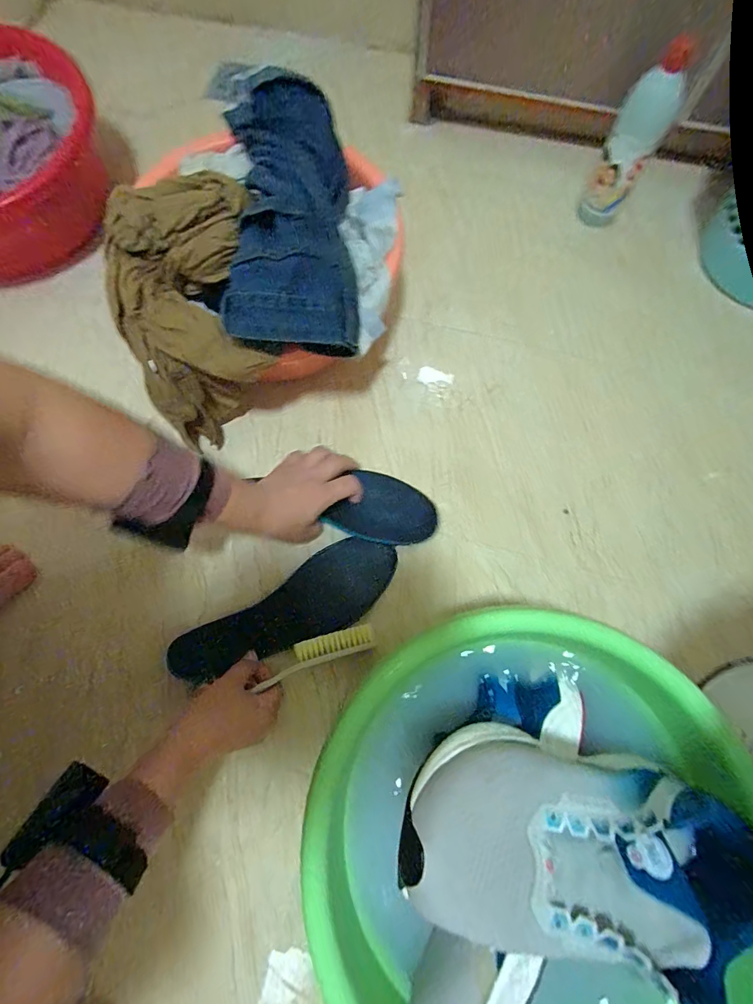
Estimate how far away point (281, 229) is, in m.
0.418
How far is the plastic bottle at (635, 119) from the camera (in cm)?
54.6
